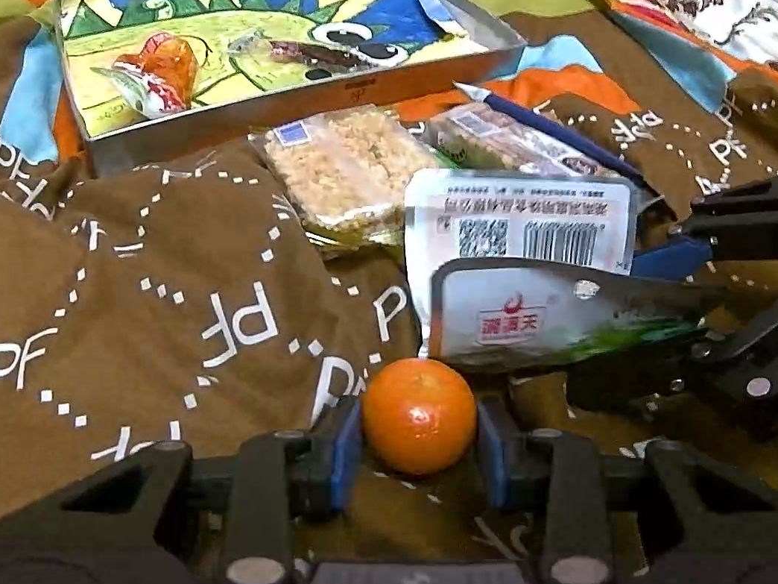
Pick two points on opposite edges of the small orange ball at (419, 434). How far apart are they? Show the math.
True size: about 3.1 cm
Endpoints: (419, 359), (419, 475)
Size in the image = 475 - 359 = 116 px
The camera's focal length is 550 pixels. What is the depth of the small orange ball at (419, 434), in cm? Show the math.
Depth = focal length * true size / size in the image = 550 * 3.1 / 116 = 14.7 cm
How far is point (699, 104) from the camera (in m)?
0.420
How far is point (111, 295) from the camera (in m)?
0.187
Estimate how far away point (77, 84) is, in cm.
33.9
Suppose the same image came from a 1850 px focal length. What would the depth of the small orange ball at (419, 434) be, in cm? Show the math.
Depth = focal length * true size / size in the image = 1850 * 3.1 / 116 = 49.4 cm
